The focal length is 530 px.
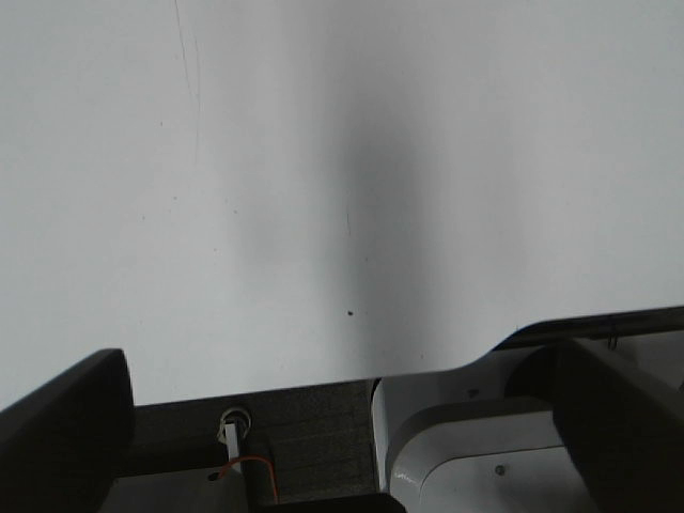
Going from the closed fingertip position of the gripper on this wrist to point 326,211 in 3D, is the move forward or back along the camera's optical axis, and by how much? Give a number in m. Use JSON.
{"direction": "forward", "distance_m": 0.207}

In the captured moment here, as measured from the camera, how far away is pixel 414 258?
33.0 cm

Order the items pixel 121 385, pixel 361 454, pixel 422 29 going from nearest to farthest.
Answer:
pixel 121 385, pixel 422 29, pixel 361 454

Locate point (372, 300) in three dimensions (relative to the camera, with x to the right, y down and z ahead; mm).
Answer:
(20, 43, 332)

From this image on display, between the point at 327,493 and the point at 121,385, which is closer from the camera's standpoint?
the point at 121,385

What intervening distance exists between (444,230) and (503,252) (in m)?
0.040

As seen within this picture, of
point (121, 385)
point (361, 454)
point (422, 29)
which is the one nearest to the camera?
point (121, 385)

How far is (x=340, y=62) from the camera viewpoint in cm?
32.2

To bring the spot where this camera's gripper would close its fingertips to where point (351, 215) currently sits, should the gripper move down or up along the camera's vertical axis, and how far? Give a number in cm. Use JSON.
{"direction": "up", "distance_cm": 4.3}

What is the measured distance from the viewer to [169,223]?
0.328 metres

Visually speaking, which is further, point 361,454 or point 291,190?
point 361,454

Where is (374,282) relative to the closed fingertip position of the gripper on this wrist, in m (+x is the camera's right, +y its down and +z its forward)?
(0.022, -0.001, 0.210)

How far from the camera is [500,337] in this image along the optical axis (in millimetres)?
333

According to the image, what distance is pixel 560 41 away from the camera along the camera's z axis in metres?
0.321

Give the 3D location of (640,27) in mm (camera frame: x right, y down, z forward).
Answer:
(181, -124, 321)

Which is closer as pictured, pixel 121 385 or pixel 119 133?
pixel 121 385

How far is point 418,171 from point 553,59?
4.12 inches

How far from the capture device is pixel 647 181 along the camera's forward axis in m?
0.328

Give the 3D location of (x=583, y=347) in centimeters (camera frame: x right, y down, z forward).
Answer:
(5.1, 2.4, 11.1)

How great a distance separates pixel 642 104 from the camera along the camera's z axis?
12.77 inches

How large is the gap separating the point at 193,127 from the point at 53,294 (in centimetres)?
13.6

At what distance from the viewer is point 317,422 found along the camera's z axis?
1.207m

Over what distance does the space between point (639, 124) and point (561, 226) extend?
0.252 feet

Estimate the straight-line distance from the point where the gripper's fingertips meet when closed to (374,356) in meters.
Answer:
0.219

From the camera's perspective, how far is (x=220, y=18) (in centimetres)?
32.0

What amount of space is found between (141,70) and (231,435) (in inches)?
39.28

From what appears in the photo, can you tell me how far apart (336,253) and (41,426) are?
248mm
